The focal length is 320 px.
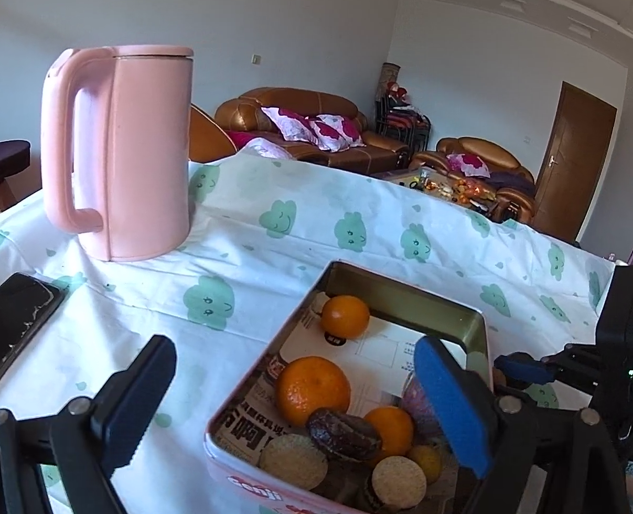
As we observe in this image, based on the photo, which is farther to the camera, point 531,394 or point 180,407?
point 531,394

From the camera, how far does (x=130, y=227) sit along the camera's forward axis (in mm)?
279

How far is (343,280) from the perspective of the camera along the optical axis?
291mm

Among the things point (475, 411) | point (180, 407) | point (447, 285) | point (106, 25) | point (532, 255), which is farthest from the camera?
point (106, 25)

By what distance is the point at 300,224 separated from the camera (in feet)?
1.35

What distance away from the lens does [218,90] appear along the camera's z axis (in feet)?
7.85

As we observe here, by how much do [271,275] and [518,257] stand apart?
38.9cm

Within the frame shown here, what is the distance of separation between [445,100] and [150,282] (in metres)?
4.68

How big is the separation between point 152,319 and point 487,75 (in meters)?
4.75

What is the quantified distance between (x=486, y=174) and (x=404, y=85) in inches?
76.86

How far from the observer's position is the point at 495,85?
3391mm

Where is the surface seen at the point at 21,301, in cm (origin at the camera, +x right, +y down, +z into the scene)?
(-25.1, 4.0, 18.6)

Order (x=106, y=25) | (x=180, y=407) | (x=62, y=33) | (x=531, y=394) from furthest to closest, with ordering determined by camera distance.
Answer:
1. (x=106, y=25)
2. (x=62, y=33)
3. (x=531, y=394)
4. (x=180, y=407)

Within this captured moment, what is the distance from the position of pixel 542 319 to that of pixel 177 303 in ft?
1.41

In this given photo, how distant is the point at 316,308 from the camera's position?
0.28m

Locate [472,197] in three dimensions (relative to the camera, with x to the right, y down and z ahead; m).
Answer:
(1.119, -0.415, 2.068)

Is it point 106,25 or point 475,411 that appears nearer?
point 475,411

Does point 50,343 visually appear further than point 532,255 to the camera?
No

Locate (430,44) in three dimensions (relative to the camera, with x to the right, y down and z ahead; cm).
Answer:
(171.8, -303.9, 369.0)

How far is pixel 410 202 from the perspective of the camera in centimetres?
45.0

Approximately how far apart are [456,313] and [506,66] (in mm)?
4636

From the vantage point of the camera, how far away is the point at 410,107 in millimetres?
3879

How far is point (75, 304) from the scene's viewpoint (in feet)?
0.70
